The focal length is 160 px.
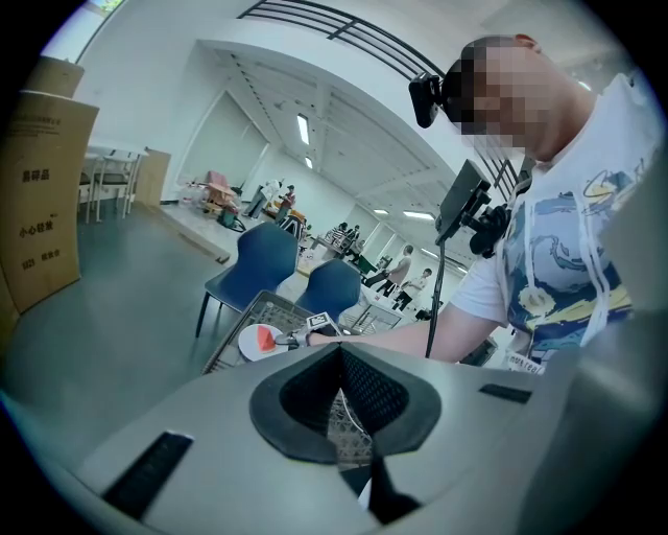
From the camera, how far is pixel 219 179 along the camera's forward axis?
3175 millimetres

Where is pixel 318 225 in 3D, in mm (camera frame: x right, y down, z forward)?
(-610, -1557, 5879)

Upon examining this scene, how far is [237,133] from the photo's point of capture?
304.8cm

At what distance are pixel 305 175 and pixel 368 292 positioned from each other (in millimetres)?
5164

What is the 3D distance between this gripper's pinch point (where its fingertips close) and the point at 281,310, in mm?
630

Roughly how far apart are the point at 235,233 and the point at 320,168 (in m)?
3.998

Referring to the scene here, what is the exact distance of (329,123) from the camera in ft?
7.501

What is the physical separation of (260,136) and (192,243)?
4.708m

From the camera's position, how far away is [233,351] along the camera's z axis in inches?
14.71

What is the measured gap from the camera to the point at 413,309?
5.790 m

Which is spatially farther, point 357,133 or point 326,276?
point 357,133

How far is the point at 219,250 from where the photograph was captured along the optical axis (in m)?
2.080

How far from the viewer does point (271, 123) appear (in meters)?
3.746

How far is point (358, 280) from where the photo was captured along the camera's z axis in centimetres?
131.0

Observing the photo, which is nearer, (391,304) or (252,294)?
(252,294)

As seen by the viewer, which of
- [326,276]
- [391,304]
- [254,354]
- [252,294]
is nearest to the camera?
[254,354]

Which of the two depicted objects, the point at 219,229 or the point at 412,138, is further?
the point at 219,229

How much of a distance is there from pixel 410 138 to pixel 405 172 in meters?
1.350

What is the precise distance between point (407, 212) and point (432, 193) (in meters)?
1.060

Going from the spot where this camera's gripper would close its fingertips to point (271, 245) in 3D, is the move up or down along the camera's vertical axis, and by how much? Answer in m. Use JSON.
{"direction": "up", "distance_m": 0.202}

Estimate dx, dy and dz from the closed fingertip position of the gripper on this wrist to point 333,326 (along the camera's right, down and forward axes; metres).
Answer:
(-0.012, 0.120, 0.323)

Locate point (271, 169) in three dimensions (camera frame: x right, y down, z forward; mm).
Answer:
(-2412, -3690, 5267)

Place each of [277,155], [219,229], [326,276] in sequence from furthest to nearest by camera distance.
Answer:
[277,155], [219,229], [326,276]

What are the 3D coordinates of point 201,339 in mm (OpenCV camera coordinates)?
(-923, 509, 846)

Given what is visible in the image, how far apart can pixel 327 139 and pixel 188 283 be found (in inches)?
155.49

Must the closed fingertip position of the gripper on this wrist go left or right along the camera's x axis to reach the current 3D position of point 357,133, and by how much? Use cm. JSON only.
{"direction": "right", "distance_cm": 39.8}

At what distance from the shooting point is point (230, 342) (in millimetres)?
389
